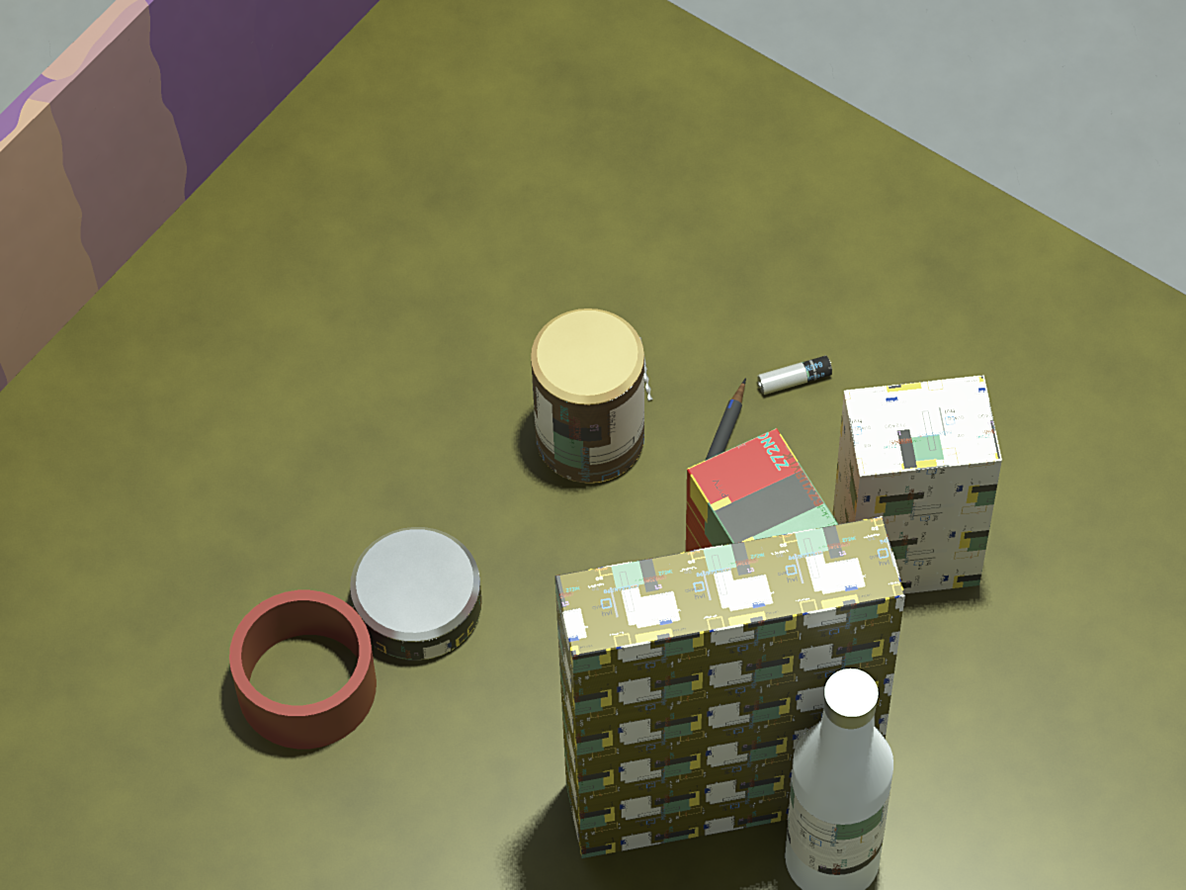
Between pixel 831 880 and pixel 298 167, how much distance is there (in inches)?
26.55

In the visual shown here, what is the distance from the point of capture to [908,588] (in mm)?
2173

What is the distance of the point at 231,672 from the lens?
2108 millimetres

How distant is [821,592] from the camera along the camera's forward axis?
73.37 inches

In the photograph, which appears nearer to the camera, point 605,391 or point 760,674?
point 760,674

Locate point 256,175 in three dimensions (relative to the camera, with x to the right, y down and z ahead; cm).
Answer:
(-24.2, -19.3, 236.3)

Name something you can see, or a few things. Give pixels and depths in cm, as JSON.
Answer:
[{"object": "box", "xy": [714, 676], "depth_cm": 190.2}]

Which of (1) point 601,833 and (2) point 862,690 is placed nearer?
(2) point 862,690

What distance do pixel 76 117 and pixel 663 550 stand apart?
0.482 metres

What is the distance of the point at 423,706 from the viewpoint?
2.142 metres

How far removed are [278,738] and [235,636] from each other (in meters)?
0.071

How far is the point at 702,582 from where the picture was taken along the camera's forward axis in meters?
1.868

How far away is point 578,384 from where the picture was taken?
7.014 ft

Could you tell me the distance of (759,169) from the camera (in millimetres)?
2358

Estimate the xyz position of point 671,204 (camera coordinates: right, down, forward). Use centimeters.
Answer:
(5.6, -17.1, 234.4)

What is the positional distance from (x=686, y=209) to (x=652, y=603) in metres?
0.545

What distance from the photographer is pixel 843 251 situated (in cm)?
232.0

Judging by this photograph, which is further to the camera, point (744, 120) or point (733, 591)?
point (744, 120)
